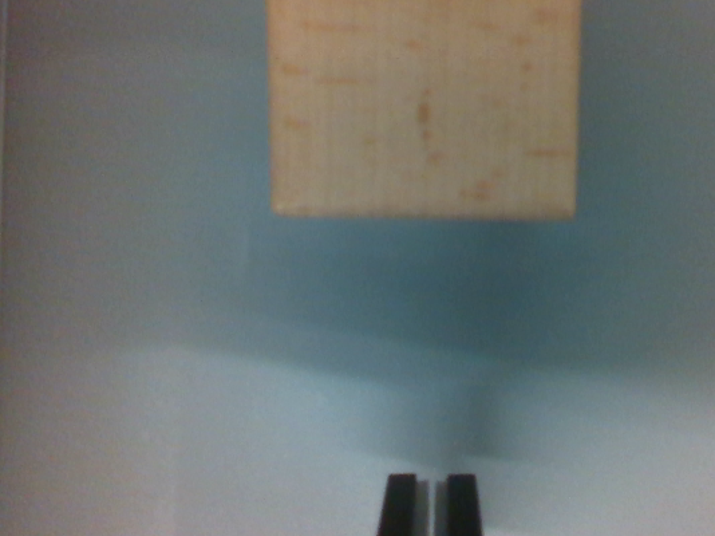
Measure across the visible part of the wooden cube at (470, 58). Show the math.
Actual size ~ 4.3 cm
Endpoints: (268, 58), (580, 58)
Apparent size = 580 - 268 = 312 px
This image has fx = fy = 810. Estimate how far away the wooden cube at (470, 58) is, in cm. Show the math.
Depth = focal length * actual size / apparent size = 810 * 4.3 / 312 = 11.2 cm
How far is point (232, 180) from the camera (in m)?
0.158
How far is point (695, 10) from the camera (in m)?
0.153
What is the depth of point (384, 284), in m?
0.159
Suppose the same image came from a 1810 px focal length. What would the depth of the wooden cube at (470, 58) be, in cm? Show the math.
Depth = focal length * actual size / apparent size = 1810 * 4.3 / 312 = 24.9 cm
